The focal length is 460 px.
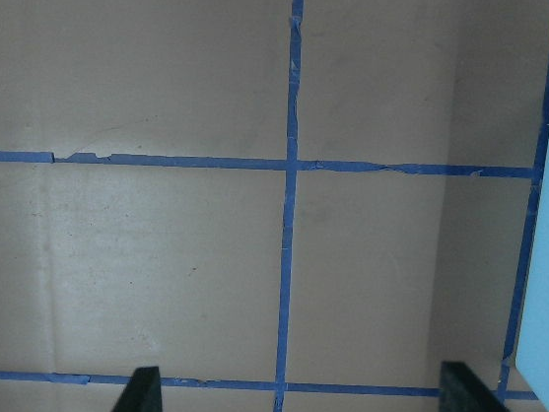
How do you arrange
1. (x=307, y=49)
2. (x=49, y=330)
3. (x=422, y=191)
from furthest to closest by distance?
(x=49, y=330)
(x=422, y=191)
(x=307, y=49)

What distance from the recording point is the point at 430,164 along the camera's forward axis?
44.5cm

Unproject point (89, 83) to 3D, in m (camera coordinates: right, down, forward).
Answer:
(-0.175, -0.116, 0.429)

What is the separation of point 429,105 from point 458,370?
34.3 cm

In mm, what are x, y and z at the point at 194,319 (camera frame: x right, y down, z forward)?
(-84, 119, 477)

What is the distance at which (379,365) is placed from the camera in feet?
1.60

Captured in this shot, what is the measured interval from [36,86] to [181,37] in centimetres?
14.6

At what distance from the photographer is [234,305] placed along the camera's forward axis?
0.47 metres

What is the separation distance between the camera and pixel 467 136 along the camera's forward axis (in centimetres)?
44.0

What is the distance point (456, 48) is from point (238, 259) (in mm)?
287

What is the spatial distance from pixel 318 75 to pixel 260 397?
34.1 centimetres

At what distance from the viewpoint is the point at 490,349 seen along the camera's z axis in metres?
0.48

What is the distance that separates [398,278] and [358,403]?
14.8 centimetres

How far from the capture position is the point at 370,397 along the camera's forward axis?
496 mm

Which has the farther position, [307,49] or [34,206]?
[34,206]

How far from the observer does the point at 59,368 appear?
0.49m

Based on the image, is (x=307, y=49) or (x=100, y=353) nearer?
(x=307, y=49)

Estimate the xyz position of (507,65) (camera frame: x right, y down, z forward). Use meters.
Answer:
(0.214, -0.129, 0.427)

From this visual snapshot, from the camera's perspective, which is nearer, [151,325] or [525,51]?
[525,51]

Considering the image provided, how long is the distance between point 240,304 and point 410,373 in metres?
0.20

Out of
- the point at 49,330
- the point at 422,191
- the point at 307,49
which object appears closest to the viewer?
the point at 307,49

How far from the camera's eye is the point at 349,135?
1.442 ft

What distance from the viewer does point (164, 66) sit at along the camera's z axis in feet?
1.40
